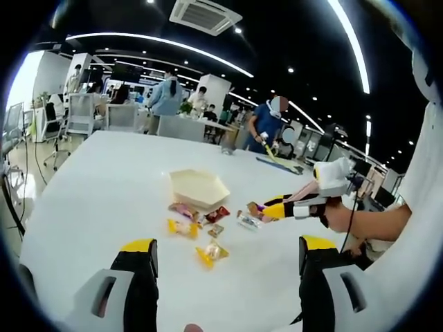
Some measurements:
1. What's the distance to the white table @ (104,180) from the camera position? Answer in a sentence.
The distance between the lens and the white table @ (104,180) is 14.0 inches.
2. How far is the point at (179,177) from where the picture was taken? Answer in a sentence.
Looking through the camera, the point at (179,177) is about 20.3 inches away.
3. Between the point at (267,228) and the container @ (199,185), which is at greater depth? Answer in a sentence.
Of the point at (267,228) and the container @ (199,185), the more distant from the viewpoint is the container @ (199,185).
